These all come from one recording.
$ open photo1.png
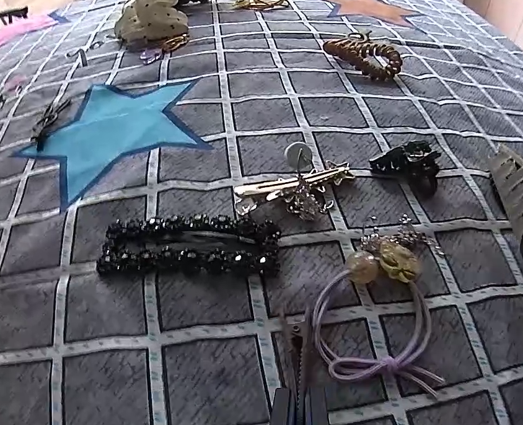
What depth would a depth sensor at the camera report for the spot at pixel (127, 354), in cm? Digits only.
13.3
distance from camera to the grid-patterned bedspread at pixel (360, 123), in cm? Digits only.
23.2
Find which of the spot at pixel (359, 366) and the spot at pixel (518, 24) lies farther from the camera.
spot at pixel (518, 24)
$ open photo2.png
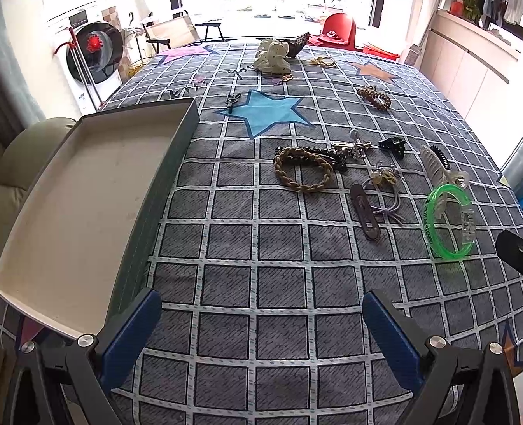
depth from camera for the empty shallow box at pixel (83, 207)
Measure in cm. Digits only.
22.0
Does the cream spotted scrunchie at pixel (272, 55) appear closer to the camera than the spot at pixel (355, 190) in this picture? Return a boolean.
False
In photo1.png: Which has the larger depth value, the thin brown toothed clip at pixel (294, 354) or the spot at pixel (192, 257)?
spot at pixel (192, 257)
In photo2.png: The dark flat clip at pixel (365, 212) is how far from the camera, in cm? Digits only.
21.4
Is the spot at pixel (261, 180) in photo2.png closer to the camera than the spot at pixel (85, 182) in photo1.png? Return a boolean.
False
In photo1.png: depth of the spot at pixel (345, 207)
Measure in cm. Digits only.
18.3
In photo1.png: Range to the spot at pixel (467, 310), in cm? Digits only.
14.5
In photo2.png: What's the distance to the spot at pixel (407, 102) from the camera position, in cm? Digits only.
37.2
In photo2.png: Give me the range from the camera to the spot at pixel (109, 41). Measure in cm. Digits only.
116.2
